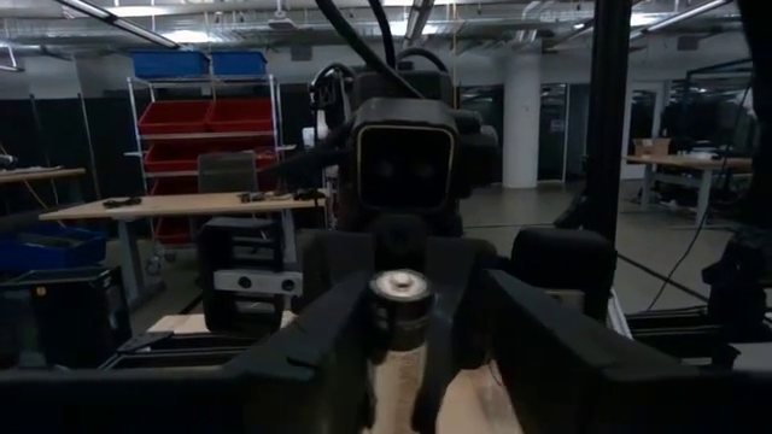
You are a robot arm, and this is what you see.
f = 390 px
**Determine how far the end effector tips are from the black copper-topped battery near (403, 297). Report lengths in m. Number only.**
0.020

